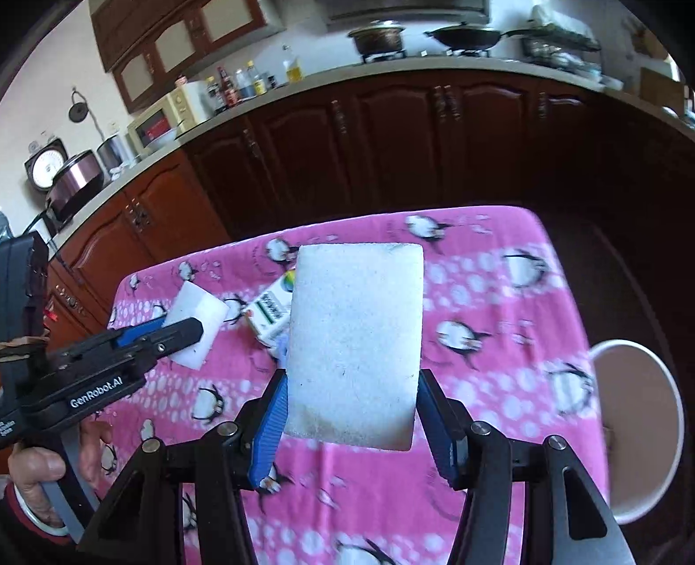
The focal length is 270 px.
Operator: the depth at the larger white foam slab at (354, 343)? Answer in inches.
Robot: approx. 4.0 inches
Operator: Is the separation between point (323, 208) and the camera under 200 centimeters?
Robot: yep
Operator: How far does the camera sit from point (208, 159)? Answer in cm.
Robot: approx. 111.1 centimeters
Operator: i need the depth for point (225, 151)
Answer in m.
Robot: approx. 1.084 meters
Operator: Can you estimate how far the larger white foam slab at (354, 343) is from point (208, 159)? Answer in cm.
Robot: approx. 137.4 centimeters
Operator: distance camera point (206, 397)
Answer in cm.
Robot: approx. 27.2 centimeters
